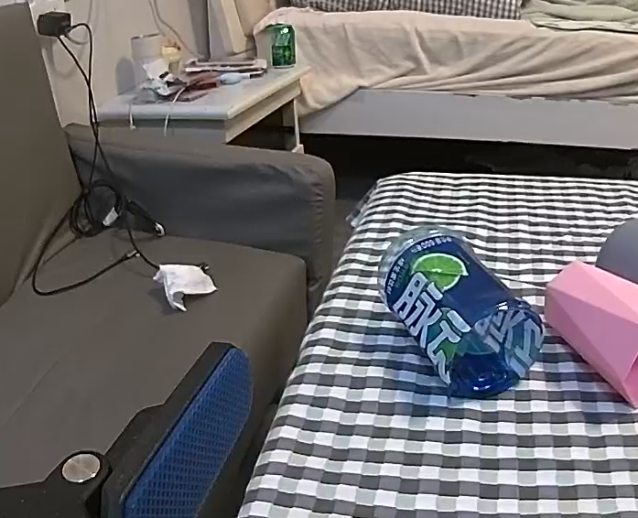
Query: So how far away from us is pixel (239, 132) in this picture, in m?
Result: Estimated at 1.253 metres.
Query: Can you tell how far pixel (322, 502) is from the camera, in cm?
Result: About 27.2 centimetres.
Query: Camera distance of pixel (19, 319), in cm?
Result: I'd estimate 80.3 centimetres.
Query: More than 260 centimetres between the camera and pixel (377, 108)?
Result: No
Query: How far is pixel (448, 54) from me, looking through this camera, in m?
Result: Close to 1.481 metres.
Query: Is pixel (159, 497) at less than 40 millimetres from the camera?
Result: No
